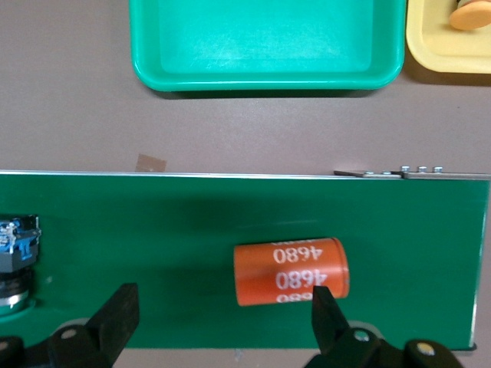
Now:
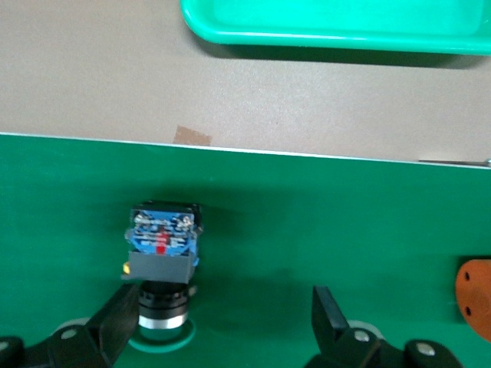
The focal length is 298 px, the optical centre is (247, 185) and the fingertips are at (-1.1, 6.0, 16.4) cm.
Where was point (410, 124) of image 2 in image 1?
[324, 142]
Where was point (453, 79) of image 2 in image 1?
[355, 105]
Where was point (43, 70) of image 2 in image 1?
[30, 116]
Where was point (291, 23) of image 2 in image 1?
[223, 69]
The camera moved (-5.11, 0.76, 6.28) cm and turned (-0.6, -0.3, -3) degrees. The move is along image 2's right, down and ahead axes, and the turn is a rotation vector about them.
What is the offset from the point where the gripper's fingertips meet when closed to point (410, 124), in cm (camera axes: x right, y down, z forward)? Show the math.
Same point in image 1: (324, 142)
Lens distortion: small
With the camera's turn undone = (324, 142) rotated by (0.6, 0.3, 3) degrees = (328, 143)
Disparity in x = 328 - 410 = -82 px
Pixels from centre = 328 - 247 = 81 px
Depth = (focal length × move right - pixels from centre × move ahead) / disparity = (298 × (-5.11) - 81 × 6.28) / (-82) = (-1522.78 - 508.68) / (-82) = -2031.46 / (-82) = 24.8 cm
Right of the camera = (x - centre x) × depth / focal length = (410 - 247) × 24.8 / 298 = 13.6 cm
Down from the camera = (y - centre y) × depth / focal length = (124 - 185) × 24.8 / 298 = -5.1 cm
From the fingertips = (right, down, depth) - fingertips = (13.6, -5.1, 24.8) - (-1.1, 6.0, 16.4) = (14.7, -11.1, 8.4) cm
Is that point where the fingertips would close? no
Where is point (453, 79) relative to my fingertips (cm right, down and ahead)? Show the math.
Same point in image 1: (355, 105)
Lens distortion: small
With the camera's turn undone = (355, 105) rotated by (0.6, 0.3, 3) degrees = (361, 107)
Disparity in x = 361 - 453 = -92 px
Pixels from centre = 361 - 247 = 114 px
Depth = (focal length × move right - pixels from centre × move ahead) / disparity = (298 × (-5.11) - 114 × 6.28) / (-92) = (-1522.78 - 715.92) / (-92) = -2238.7 / (-92) = 24.3 cm
Right of the camera ≈ 17.0 cm
Down from the camera ≈ -8.8 cm
From the fingertips = (right, down, depth) - fingertips = (17.0, -8.8, 24.3) - (-1.1, 6.0, 16.4) = (18.1, -14.8, 7.9) cm
Is that point where the fingertips would close? no
